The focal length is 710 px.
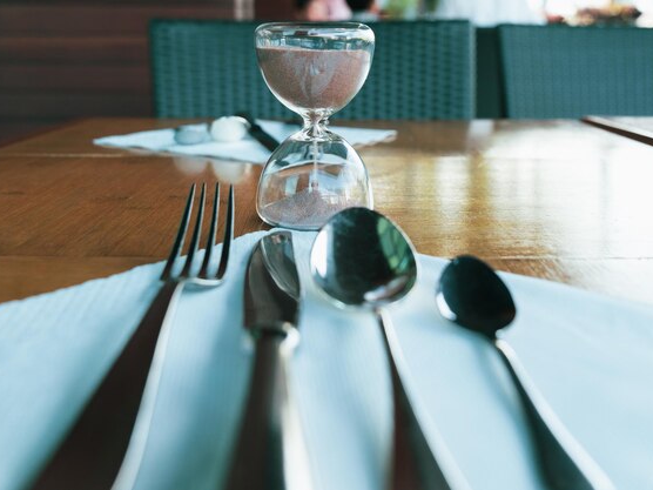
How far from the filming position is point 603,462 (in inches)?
8.1

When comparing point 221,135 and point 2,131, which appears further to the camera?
point 2,131

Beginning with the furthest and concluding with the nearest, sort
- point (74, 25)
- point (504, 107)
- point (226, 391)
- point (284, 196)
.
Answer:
point (74, 25) > point (504, 107) > point (284, 196) > point (226, 391)

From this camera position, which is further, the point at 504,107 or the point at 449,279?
the point at 504,107

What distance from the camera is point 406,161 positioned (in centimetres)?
71

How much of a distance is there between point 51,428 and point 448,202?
14.6 inches

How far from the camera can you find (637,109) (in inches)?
52.8

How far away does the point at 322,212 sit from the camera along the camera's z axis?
17.3 inches

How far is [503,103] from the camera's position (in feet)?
4.37

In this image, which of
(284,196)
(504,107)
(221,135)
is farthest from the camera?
(504,107)

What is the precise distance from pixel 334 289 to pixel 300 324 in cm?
3

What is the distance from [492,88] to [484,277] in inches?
63.7

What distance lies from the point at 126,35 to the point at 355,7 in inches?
53.8

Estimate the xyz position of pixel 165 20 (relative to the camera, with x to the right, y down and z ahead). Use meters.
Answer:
(-0.28, -0.39, 1.22)

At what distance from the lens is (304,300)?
31 centimetres

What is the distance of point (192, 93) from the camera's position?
4.10 feet

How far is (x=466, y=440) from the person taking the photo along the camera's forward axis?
21cm

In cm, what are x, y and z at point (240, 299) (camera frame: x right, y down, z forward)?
(-4, 2, 31)

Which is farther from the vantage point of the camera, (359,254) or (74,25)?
(74,25)

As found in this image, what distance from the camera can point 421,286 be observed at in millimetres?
335

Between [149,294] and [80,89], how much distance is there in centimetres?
256

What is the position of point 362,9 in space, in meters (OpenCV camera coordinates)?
(0.18, -1.19, 3.60)

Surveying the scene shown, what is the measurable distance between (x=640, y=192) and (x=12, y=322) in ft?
1.54
